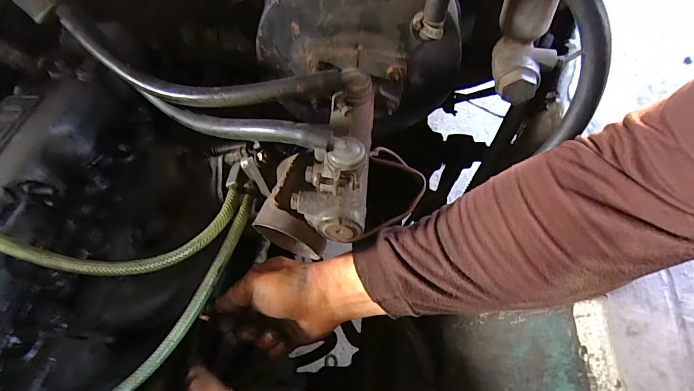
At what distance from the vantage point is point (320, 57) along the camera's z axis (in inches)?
15.17

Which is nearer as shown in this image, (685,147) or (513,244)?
(685,147)

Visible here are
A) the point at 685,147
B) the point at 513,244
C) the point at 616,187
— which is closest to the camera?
the point at 685,147

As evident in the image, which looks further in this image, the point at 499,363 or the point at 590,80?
the point at 499,363

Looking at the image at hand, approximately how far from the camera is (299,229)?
320mm

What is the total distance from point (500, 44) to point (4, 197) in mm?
471

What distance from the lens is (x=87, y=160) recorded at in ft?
1.360

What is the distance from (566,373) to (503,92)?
0.806ft

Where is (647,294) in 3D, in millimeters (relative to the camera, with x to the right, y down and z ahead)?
(229, 75, 304)

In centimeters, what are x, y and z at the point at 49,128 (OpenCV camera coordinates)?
(-29.1, -6.5, 39.0)

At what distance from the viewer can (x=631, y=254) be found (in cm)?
26.7

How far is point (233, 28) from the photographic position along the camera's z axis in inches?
23.53

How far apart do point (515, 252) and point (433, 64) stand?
0.206 meters

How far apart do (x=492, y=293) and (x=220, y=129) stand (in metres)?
0.256

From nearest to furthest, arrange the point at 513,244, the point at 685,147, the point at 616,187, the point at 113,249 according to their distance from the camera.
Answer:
the point at 685,147
the point at 616,187
the point at 513,244
the point at 113,249

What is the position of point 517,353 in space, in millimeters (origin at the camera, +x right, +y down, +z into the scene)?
(150, 139, 350)

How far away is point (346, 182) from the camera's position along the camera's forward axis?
0.984 ft

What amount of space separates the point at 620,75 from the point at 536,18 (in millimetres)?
1747

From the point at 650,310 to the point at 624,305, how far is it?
0.67 inches

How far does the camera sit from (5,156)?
36.1 centimetres

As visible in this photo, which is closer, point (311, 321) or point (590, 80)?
point (590, 80)

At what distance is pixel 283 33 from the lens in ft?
1.267

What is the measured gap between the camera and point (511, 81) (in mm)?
366
